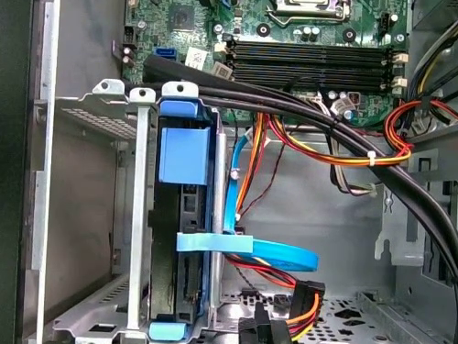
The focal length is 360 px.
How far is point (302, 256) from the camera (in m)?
0.173
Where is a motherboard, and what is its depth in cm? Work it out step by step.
Location: (310, 30)
Edges: (124, 46), (406, 46)
Span in the image = 406 - 124 = 282 px
Actual span ~ 24.3 cm
Depth = focal length * actual span / span in the image = 360 * 24.3 / 282 = 31.0 cm
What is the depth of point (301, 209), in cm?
32.9
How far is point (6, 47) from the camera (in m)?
0.155
